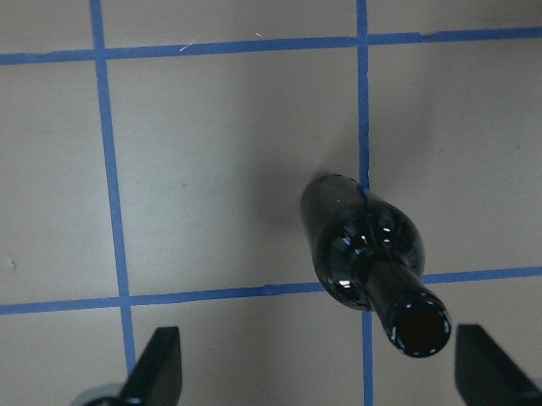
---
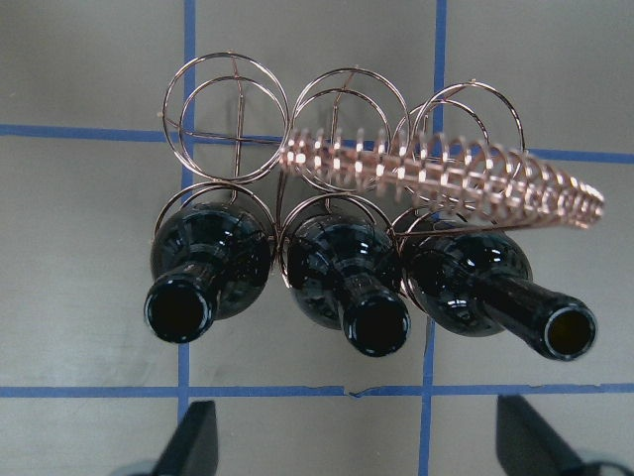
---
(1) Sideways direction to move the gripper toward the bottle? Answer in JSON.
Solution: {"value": "left"}
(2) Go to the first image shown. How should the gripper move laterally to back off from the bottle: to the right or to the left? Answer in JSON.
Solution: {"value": "left"}
